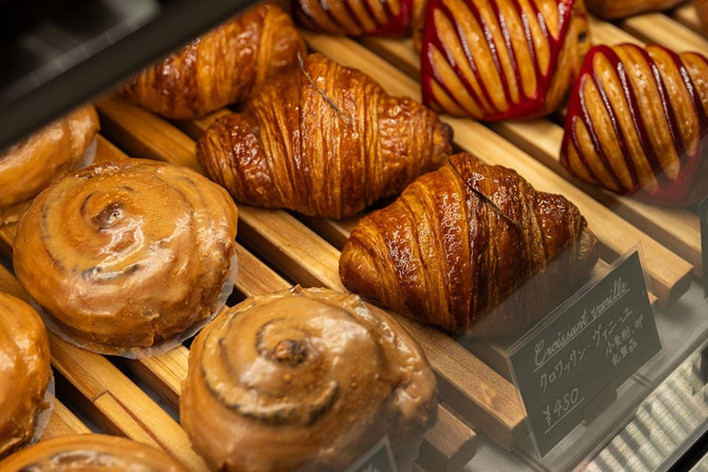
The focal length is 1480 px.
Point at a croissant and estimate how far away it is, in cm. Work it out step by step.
Position in the image: (470, 249)
Endpoints: (341, 256), (597, 244)
Apparent size = √((597 − 341)² + (256 − 244)²) = 256 px
Physical size ≈ 12.9 cm
Distance from the camera = focal length × physical size ÷ apparent size = 1480 × 12.9 ÷ 256 = 74.6 cm
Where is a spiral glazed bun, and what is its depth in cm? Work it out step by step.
Position in the image: (127, 255)
Endpoints: (17, 274), (234, 235)
Apparent size = √((234 − 17)² + (274 − 235)²) = 220 px
Physical size ≈ 10.8 cm
Distance from the camera = focal length × physical size ÷ apparent size = 1480 × 10.8 ÷ 220 = 72.7 cm
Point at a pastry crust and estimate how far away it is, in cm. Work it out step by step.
Position in the image: (323, 142)
Endpoints: (197, 153), (451, 134)
Apparent size = √((451 − 197)² + (153 − 134)²) = 255 px
Physical size ≈ 13.9 cm
Distance from the camera = focal length × physical size ÷ apparent size = 1480 × 13.9 ÷ 255 = 80.7 cm
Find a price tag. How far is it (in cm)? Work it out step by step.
Position in the image: (583, 352)
Endpoints: (528, 427), (644, 275)
Apparent size = √((644 − 528)² + (427 − 275)²) = 191 px
Physical size ≈ 8.7 cm
Distance from the camera = focal length × physical size ÷ apparent size = 1480 × 8.7 ÷ 191 = 67.4 cm
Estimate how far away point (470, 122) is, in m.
0.88
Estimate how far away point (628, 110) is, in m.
0.82
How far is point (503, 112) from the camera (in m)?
0.86
